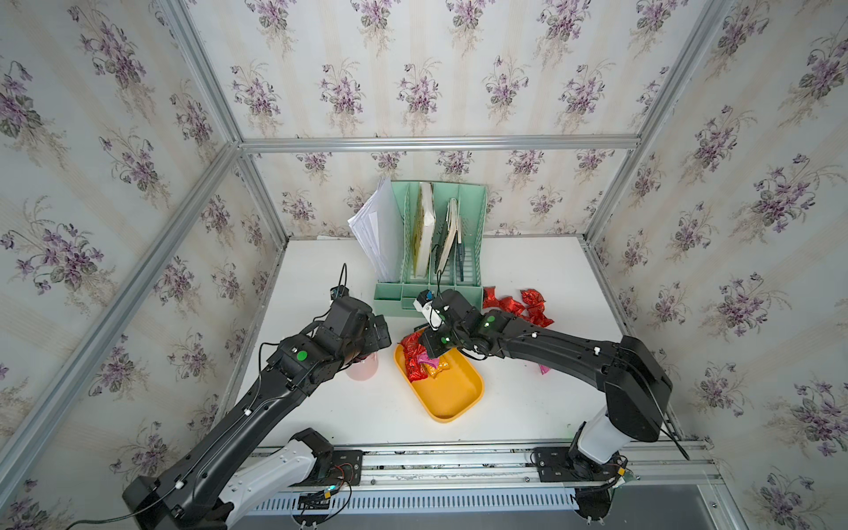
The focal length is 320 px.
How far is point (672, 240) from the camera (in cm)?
89.2
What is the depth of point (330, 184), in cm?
109.9
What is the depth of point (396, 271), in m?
1.076
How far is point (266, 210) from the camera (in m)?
1.134
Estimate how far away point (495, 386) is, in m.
0.873
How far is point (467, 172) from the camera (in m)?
1.083
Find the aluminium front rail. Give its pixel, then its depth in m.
(651, 462), 0.765 m
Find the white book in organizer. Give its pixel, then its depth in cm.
(425, 216), 91.0 cm
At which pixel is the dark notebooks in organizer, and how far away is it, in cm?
(450, 235), 97.7 cm
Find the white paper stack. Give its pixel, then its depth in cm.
(378, 224), 92.0 cm
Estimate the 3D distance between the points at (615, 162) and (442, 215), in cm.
59.1
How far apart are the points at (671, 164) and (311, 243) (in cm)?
118.6
